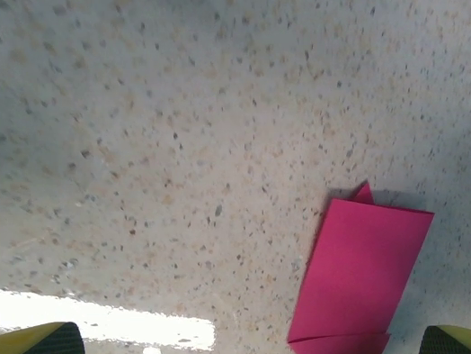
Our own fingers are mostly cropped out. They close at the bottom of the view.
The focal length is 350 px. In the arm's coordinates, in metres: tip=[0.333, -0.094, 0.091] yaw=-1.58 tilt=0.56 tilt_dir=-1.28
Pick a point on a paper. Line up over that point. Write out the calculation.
Paper: pixel (368, 246)
Going straight down, the gripper lands at: (160, 239)
Error right in the image ≈ 0.132 m
Error up in the image ≈ -0.030 m
Image right, in the arm's axes = (cos(yaw), sin(yaw)) = (cos(-1.58), sin(-1.58)) = (-0.009, -1.000)
Image up, in the arm's axes = (-sin(yaw), cos(yaw)) = (1.000, -0.009)
Move = error right * image right + error up * image up = 0.132 * (-0.009, -1.000) + (-0.030) * (1.000, -0.009) = (-0.031, -0.132) m
Target = tip + move = (0.333, -0.094) + (-0.031, -0.132) = (0.302, -0.226) m
Length of the move = sqrt((-0.031)^2 + (-0.132)^2) = 0.136 m
Already lined up (within 0.02 m)? 0.136 >= 0.02, so no
